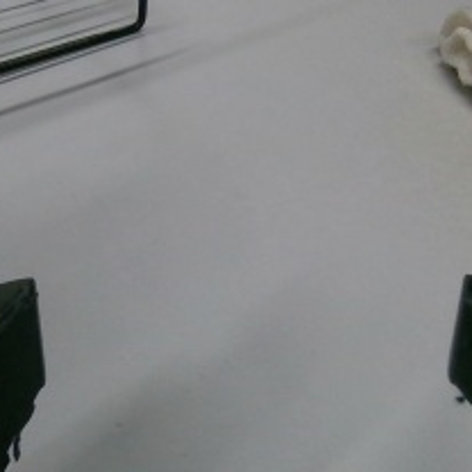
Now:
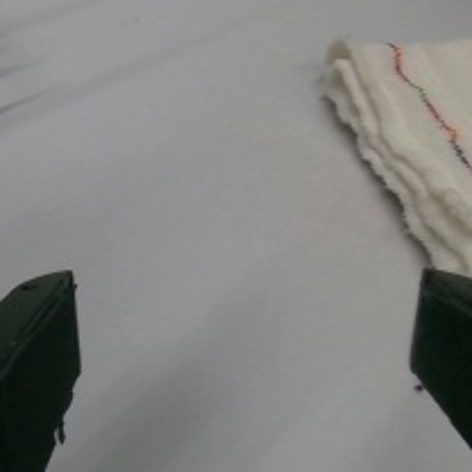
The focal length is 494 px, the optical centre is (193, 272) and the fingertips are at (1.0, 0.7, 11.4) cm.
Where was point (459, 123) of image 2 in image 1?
out of view
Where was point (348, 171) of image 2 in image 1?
[471, 126]
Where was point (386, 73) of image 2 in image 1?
out of view
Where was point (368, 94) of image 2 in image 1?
out of view
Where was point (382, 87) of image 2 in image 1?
out of view
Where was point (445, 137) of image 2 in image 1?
out of view
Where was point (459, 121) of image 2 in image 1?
out of view
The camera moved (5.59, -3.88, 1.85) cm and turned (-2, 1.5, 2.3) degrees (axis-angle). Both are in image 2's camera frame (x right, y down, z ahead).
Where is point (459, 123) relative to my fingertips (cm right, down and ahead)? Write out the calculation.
In image 1: out of view, so can't triangulate
Depth ≈ 21.5 cm
Right of the camera ≈ 11.7 cm
Down from the camera ≈ -6.6 cm
Offset = (right, down, depth) - fingertips = (11.7, -6.6, 21.5) - (1.0, 0.7, 11.4) = (10.7, -7.3, 10.1) cm
Between the fingers? no
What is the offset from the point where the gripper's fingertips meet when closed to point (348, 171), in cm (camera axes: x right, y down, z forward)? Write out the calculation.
In image 1: (471, 126)
Lens distortion: small
With the camera's turn undone = (471, 126) rotated by (2, -1.5, -2.3) degrees = (451, 98)
Shift in x = 451 - 348 = 103 px
Pixels from centre = 451 - 193 = 258 px
Depth = (focal length × move right - pixels from centre × move ahead) / shift = (494 × 5.59 - 258 × 1.85) / 103 = (2761.46 - 477.3) / 103 = 2284.16 / 103 = 22.2 cm
Right of the camera = (x - centre x) × depth / focal length = (348 - 193) × 22.2 / 494 = 7.0 cm
Down from the camera = (y - centre y) × depth / focal length = (171 - 272) × 22.2 / 494 = -4.5 cm
Offset = (right, down, depth) - fingertips = (7.0, -4.5, 22.2) - (1.0, 0.7, 11.4) = (6.0, -5.2, 10.8) cm
Between the fingers? no
